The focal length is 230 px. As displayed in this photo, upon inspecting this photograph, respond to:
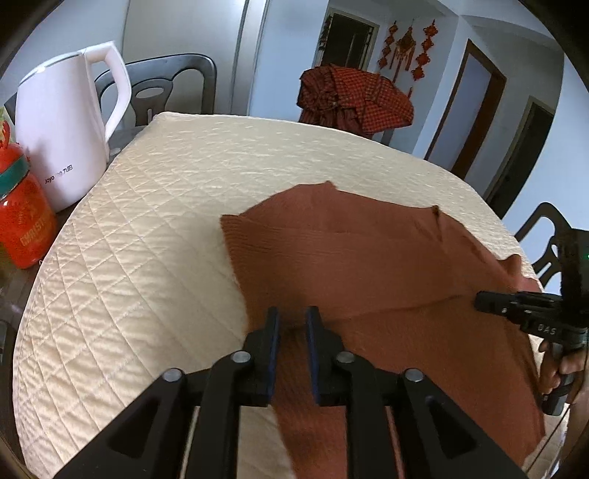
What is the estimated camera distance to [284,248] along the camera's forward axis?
17.6cm

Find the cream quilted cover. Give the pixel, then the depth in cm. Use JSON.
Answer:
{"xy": [155, 228], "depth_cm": 18.3}

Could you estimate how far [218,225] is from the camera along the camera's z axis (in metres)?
0.201

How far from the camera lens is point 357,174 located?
0.338m

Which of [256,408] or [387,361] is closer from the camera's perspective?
[256,408]

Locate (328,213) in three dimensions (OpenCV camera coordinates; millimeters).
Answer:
(37, -38, 221)

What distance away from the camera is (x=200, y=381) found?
2.68 inches

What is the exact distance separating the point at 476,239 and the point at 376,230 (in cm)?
21.5

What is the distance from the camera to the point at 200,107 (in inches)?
20.41

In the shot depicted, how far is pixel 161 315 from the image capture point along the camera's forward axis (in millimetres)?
132

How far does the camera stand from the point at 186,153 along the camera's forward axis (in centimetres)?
28.7

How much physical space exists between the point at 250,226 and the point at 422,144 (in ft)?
8.209

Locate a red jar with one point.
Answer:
(22,221)

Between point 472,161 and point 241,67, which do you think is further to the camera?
point 472,161

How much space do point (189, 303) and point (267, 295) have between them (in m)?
0.055

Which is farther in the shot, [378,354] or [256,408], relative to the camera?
[378,354]

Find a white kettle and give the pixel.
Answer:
(63, 121)

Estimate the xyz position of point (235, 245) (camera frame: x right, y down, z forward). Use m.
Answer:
(-0.042, -0.006, 0.167)

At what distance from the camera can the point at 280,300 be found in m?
0.147

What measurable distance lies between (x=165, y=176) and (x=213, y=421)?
0.900 feet
